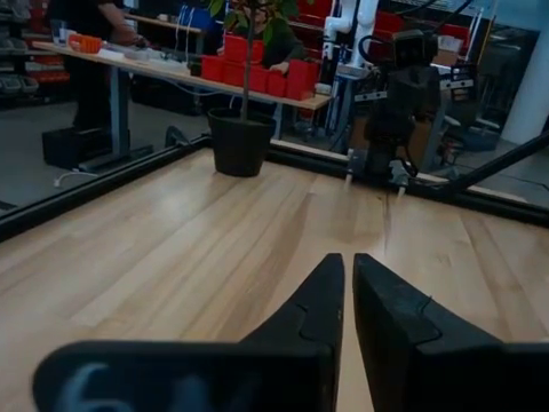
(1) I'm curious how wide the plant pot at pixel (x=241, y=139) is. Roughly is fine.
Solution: 10 centimeters
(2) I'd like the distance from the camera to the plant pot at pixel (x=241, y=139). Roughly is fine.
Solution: 62 centimeters
